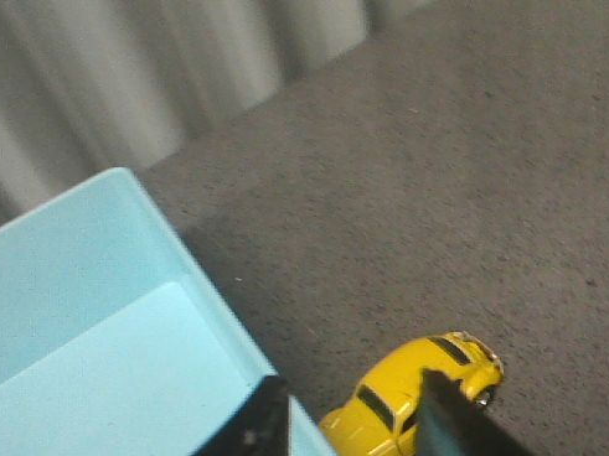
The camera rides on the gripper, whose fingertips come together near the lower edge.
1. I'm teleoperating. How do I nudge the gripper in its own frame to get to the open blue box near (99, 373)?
Left by 6.2 in; down by 5.2 in; forward by 10.2 in.
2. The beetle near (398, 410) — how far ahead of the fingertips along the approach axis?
6.2 in.
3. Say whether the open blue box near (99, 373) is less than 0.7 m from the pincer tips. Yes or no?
Yes.
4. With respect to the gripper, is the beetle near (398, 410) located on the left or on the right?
Right.
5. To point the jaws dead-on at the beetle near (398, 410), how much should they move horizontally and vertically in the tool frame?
Right by 1.1 in; down by 3.7 in.
